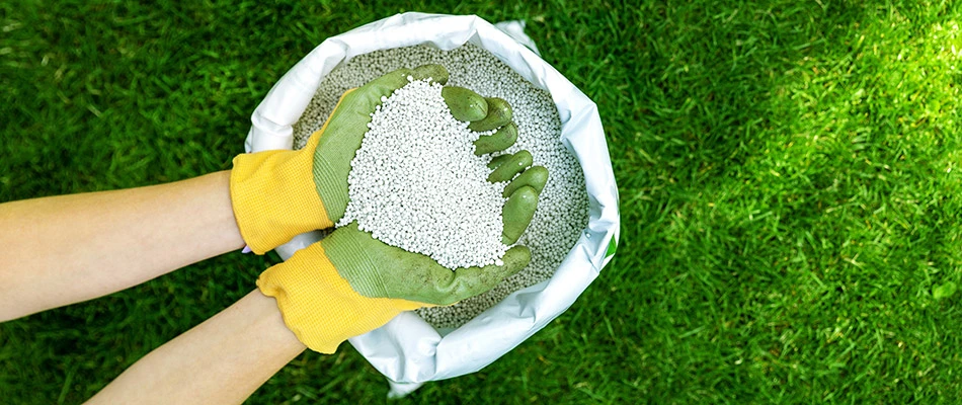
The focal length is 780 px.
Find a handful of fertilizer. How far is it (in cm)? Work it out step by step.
Location: (443, 178)
Opposite edges: (368, 130), (524, 229)
Size in pixels = sqrt((524 - 368)**2 + (229 - 130)**2) = 185 px
Physical size ~ 14.4 cm
Depth = focal length * physical size / size in pixels = 780 * 14.4 / 185 = 60.7 cm
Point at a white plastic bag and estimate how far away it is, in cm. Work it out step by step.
Location: (525, 305)
Opposite edges: (394, 16), (515, 344)
Size in pixels = sqrt((515 - 394)**2 + (344 - 16)**2) = 350 px
Physical size ~ 28.1 cm
Depth = focal length * physical size / size in pixels = 780 * 28.1 / 350 = 62.6 cm
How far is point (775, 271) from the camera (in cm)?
74.1
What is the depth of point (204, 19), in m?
0.719
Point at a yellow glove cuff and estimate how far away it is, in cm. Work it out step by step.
Location: (324, 302)
Opposite edges: (261, 275), (383, 324)
Size in pixels = sqrt((383 - 261)**2 + (324 - 275)**2) = 131 px
Physical size ~ 9.8 cm
Depth = focal length * physical size / size in pixels = 780 * 9.8 / 131 = 58.4 cm
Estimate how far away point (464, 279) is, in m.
0.595
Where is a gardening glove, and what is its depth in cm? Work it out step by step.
Location: (328, 159)
Opposite edges: (234, 205), (504, 104)
Size in pixels = sqrt((504 - 234)**2 + (205 - 104)**2) = 288 px
Physical size ~ 22.2 cm
Depth = focal length * physical size / size in pixels = 780 * 22.2 / 288 = 60.1 cm
